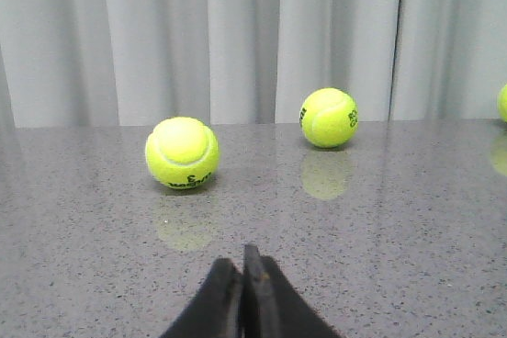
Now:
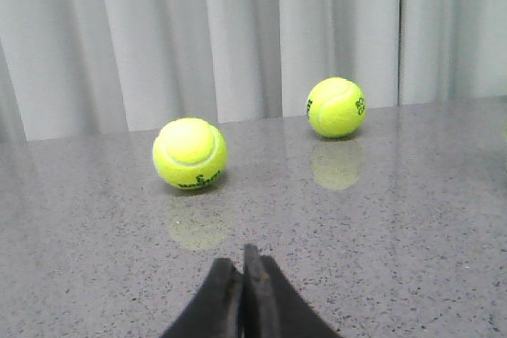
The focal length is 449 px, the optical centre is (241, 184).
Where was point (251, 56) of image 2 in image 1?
[248, 60]
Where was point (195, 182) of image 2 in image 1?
[185, 182]
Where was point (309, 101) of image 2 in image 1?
[303, 109]
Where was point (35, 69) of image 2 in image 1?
[29, 56]
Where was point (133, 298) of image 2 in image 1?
[118, 295]
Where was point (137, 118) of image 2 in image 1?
[129, 114]
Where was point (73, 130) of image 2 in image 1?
[64, 121]
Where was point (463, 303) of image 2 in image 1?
[444, 320]
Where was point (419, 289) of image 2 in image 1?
[402, 304]
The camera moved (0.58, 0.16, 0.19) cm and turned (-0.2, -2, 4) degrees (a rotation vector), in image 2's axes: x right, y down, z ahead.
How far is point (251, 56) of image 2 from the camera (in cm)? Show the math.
Same point in image 1: (248, 60)
Lens distortion: small
Corrected for the turn = (248, 60) rotated by (0.2, 2, -4) degrees = (255, 57)
Shift in x = 255 − 251 = 4 px, too small to triangulate
Depth by eye ≈ 63.2 cm
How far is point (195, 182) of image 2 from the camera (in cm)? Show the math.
Same point in image 1: (185, 182)
Lens distortion: small
Corrected for the turn = (185, 182) rotated by (0.2, 2, -4) degrees = (201, 184)
Shift in x = 201 − 195 = 6 px, too small to triangulate
Depth by eye ≈ 41.3 cm
